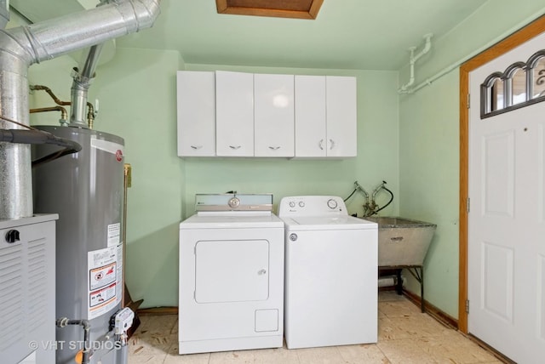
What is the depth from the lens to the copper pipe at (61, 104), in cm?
148.0
